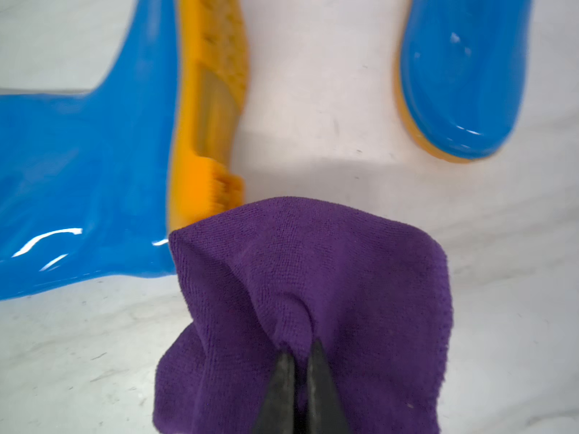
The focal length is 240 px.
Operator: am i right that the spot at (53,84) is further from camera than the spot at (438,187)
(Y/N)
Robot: Y
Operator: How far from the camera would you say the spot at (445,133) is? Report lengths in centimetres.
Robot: Roughly 16.9 centimeters from the viewpoint.
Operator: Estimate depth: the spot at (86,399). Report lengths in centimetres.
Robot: The depth is 19.8 centimeters.
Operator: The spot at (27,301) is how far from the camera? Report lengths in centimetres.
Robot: 21.4 centimeters or so.
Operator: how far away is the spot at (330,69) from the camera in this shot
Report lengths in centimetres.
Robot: Estimated at 21.8 centimeters.
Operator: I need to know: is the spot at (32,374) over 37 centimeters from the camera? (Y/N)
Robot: N
